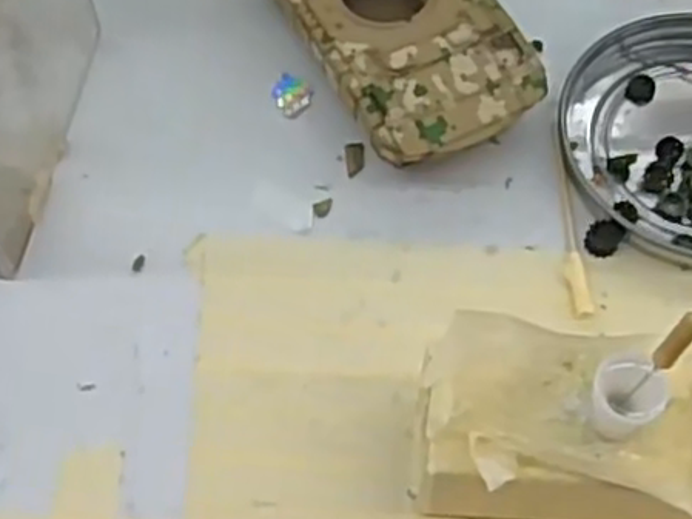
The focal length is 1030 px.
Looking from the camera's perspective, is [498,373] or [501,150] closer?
[498,373]

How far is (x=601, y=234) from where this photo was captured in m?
0.264

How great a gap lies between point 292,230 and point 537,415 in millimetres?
90

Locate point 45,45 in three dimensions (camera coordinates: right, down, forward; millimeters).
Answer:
(-88, -63, 302)

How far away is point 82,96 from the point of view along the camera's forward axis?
29.6cm

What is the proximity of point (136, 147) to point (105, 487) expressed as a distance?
0.319 ft

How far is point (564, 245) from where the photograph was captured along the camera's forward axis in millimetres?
267

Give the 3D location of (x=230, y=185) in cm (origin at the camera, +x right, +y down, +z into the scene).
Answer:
(-3.2, -2.0, 28.2)

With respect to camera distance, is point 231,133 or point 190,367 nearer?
point 190,367

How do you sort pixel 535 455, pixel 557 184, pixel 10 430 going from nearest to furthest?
pixel 535 455 < pixel 10 430 < pixel 557 184

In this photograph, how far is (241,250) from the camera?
10.65 inches

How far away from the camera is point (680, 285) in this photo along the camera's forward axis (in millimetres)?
260

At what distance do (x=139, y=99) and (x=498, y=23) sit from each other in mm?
105

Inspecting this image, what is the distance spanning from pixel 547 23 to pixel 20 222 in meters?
0.161

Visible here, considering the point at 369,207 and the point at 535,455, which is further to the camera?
the point at 369,207

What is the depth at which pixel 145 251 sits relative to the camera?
0.272 meters

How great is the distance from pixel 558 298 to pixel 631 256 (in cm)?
2.3

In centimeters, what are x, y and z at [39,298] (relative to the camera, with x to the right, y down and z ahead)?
(-7.9, 1.0, 26.7)

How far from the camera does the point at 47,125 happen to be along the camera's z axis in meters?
0.290

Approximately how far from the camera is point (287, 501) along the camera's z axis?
0.237 meters

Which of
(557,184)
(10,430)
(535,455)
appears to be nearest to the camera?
(535,455)

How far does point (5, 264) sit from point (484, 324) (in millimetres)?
130

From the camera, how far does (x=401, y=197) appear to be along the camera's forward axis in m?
0.279
